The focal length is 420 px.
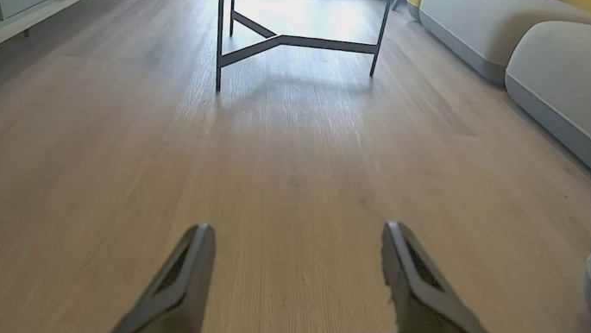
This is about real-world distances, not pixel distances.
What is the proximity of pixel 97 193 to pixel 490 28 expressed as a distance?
180.3 cm

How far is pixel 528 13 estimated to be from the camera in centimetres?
182.2

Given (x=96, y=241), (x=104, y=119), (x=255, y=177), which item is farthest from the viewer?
(x=104, y=119)

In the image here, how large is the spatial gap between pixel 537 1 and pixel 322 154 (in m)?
1.563

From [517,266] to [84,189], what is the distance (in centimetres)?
93.6

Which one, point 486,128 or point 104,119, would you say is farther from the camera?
point 486,128

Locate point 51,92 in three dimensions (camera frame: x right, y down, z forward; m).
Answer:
(-0.735, -0.222, 1.313)

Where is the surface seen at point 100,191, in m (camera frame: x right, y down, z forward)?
(-0.418, 0.055, 0.930)

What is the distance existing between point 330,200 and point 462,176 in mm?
426

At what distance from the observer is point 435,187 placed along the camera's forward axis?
1.115 meters

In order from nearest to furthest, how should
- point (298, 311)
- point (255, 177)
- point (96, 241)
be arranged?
point (298, 311) < point (96, 241) < point (255, 177)

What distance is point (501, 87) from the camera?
1.941 m

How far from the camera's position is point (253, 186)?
3.322 feet

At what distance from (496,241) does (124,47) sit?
5.006ft

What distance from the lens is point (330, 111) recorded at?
1446 millimetres

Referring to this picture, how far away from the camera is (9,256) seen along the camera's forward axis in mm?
748

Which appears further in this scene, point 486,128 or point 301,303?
point 486,128

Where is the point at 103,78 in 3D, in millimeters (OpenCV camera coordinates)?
(-640, -291, 1452)

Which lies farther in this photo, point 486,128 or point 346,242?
point 486,128

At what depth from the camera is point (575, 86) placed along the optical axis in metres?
1.361

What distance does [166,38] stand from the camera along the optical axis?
1.907 m

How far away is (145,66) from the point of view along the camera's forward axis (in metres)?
1.583

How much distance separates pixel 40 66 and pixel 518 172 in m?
1.583
